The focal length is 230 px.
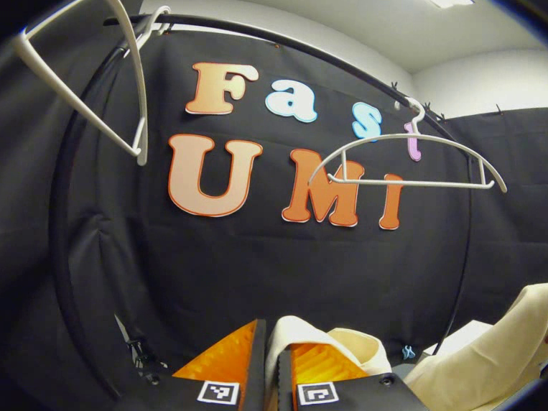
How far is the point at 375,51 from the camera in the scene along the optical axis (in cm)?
168.1

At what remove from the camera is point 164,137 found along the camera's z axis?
74.1 centimetres

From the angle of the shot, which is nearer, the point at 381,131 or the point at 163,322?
the point at 163,322

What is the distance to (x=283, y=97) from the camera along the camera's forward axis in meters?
0.876

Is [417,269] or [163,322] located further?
[417,269]

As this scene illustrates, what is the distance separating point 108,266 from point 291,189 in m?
0.743

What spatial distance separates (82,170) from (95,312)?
0.528m

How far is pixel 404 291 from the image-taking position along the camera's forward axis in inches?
35.35

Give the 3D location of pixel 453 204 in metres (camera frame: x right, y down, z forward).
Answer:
(0.994, -0.019, 0.990)

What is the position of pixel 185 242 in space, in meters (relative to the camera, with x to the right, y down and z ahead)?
(-0.306, 0.143, 0.743)

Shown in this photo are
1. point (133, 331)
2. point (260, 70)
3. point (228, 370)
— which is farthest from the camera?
point (260, 70)

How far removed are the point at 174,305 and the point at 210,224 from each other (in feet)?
1.243

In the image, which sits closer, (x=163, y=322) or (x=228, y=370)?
(x=228, y=370)

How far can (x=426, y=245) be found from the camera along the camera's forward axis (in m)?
0.934

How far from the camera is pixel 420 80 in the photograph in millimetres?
1854

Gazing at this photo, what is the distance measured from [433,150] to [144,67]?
59.52 inches

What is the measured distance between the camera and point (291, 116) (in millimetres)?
875

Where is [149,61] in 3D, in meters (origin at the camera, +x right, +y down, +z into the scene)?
(-0.523, -0.700, 0.681)

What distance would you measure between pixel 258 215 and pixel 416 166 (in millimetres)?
841

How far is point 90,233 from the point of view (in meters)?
0.578

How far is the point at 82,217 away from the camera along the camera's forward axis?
0.557 metres

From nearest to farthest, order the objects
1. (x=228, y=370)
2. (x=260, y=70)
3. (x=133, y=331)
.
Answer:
(x=228, y=370) → (x=133, y=331) → (x=260, y=70)

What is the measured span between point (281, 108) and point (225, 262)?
0.714 m
